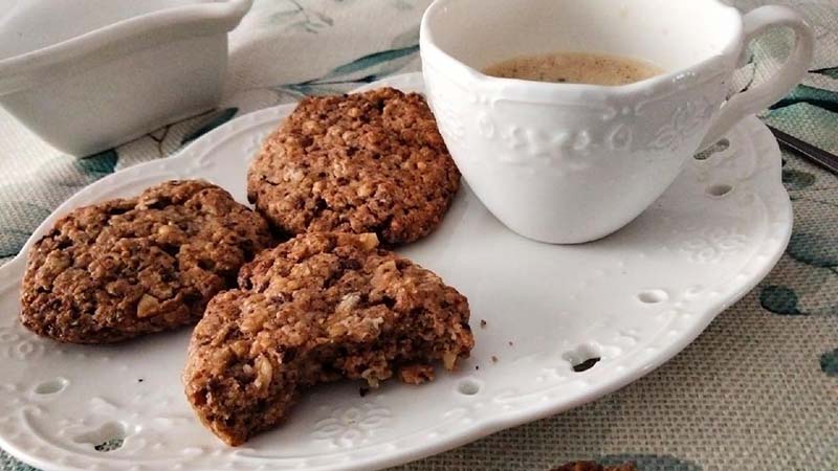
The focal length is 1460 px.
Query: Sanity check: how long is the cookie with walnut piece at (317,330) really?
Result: 65 mm or so.
